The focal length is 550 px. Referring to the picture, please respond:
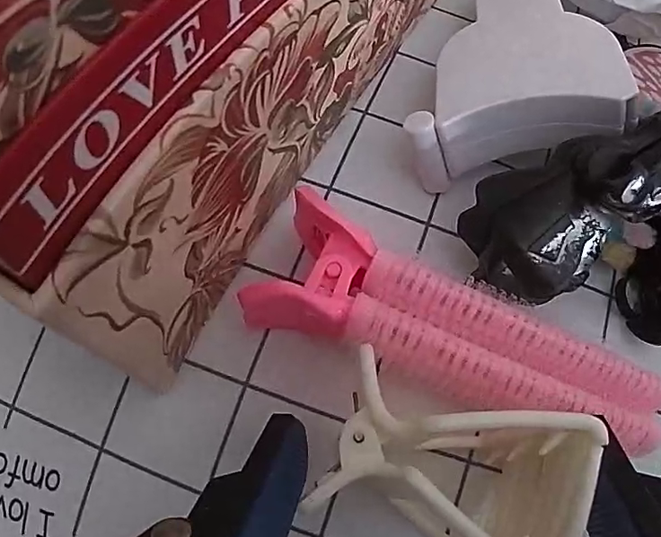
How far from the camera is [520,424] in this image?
0.278 feet

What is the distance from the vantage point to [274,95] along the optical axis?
0.101 meters

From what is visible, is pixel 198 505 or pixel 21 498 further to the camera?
pixel 21 498

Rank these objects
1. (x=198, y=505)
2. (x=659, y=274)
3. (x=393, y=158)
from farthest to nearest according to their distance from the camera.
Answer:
(x=393, y=158) → (x=659, y=274) → (x=198, y=505)

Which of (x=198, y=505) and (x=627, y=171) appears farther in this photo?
(x=627, y=171)

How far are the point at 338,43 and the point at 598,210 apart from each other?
7.2 cm

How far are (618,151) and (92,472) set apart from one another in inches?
5.86

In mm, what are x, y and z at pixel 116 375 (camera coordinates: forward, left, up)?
(132, 55, -26)

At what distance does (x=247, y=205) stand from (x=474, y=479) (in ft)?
0.279

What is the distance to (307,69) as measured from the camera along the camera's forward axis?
10.9 cm

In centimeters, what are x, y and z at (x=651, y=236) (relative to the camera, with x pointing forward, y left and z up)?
(13.3, -8.7, 0.9)

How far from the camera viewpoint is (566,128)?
0.129 meters

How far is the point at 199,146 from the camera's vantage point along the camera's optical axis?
8.6 cm

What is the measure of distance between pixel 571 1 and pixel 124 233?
0.183 meters

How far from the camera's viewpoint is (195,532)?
0.258 ft

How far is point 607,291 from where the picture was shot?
14.6cm

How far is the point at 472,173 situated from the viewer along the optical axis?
0.155 metres
